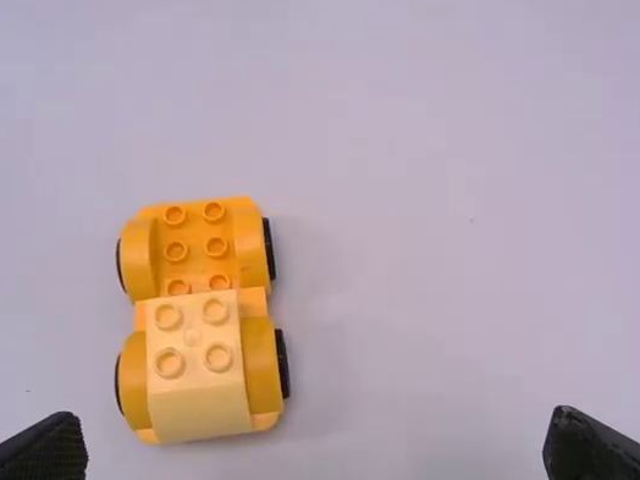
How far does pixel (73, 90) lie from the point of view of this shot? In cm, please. 24.9 cm
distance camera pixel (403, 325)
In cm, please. 20.5 cm
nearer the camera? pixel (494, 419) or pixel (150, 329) Pixel (150, 329)
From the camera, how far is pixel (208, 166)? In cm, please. 23.3 cm
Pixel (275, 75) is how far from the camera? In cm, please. 25.7 cm
